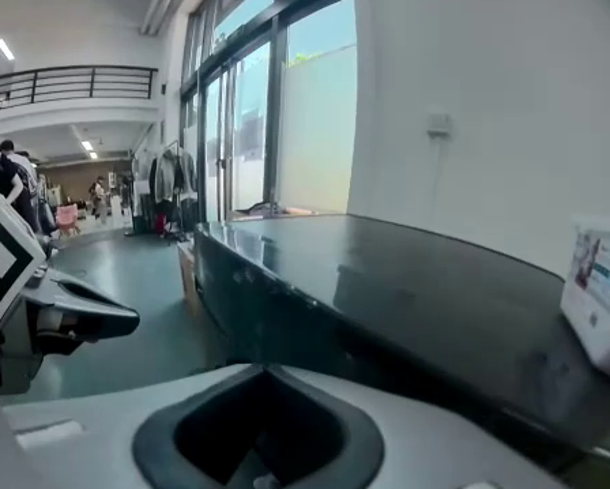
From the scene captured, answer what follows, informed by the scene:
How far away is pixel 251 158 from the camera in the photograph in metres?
1.982

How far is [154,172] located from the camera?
8.484 ft

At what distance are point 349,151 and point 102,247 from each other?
3.494 metres

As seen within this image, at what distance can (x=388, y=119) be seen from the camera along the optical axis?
0.850m

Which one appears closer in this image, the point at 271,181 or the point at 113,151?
the point at 271,181

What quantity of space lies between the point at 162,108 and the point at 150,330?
406.3 centimetres

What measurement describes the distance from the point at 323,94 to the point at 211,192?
6.505 ft

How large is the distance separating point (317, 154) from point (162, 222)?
9.366ft

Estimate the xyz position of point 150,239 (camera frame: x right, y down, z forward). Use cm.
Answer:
(-253.5, -13.3, 282.4)

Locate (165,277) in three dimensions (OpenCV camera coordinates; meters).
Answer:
(-1.385, 0.314, 1.741)

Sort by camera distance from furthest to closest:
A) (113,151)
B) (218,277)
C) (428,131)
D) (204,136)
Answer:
(113,151)
(204,136)
(428,131)
(218,277)

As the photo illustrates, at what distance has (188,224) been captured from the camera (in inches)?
110.82

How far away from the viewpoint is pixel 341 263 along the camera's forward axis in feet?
0.560

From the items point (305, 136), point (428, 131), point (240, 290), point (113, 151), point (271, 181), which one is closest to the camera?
point (240, 290)

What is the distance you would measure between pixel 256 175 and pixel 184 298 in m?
1.349

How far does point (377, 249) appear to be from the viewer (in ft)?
0.733

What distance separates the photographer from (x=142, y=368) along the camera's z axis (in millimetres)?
771

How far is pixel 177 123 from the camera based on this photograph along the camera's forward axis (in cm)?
304.3

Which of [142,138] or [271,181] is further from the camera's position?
[142,138]

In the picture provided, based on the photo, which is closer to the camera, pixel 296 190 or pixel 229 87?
pixel 296 190

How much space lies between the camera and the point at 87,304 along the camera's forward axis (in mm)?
111

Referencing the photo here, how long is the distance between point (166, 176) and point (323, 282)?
3.176 meters

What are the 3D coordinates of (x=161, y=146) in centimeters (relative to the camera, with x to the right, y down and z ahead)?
(-262.2, -193.5, 313.7)
